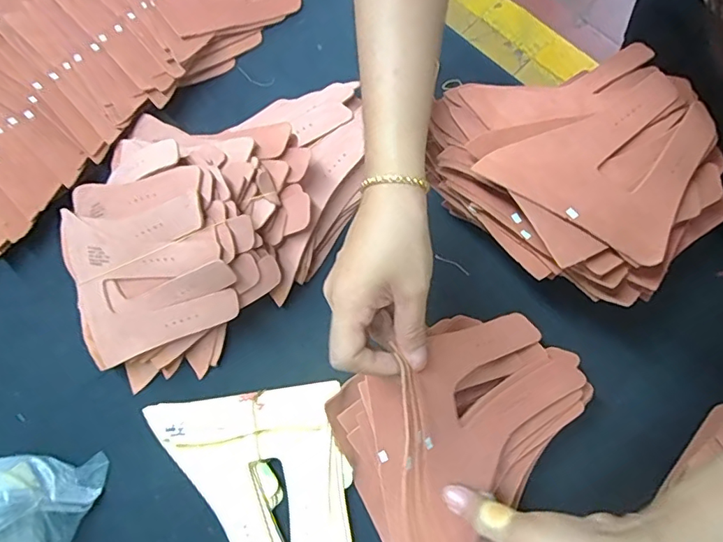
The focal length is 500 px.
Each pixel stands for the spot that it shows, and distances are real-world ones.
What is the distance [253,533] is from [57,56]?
0.494 metres

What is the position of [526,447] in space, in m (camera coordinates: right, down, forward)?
(0.133, 0.142, 0.397)

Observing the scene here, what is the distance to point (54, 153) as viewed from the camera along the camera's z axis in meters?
0.513

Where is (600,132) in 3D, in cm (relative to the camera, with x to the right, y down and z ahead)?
(18.0, -10.5, 36.7)

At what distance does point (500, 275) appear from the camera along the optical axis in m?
0.471

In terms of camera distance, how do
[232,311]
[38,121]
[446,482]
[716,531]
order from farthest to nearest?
1. [38,121]
2. [232,311]
3. [446,482]
4. [716,531]

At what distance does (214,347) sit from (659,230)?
384 millimetres

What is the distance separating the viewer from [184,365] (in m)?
0.488

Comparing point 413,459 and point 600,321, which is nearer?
point 413,459

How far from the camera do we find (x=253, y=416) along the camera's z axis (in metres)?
0.444

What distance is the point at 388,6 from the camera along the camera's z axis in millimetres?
316

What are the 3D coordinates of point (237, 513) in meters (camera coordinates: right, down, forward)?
(-0.102, 0.200, 0.426)

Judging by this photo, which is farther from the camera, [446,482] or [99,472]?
[99,472]

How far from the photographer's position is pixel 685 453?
403 millimetres

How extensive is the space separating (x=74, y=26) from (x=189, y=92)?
0.405 feet

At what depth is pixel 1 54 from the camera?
532 millimetres

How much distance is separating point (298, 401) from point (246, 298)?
101 millimetres

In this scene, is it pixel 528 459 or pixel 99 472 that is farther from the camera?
pixel 99 472

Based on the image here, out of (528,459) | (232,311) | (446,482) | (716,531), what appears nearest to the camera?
(716,531)

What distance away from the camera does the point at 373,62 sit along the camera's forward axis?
32.4 cm

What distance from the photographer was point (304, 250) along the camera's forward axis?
18.32 inches

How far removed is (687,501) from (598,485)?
0.157 m

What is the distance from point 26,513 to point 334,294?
0.325m
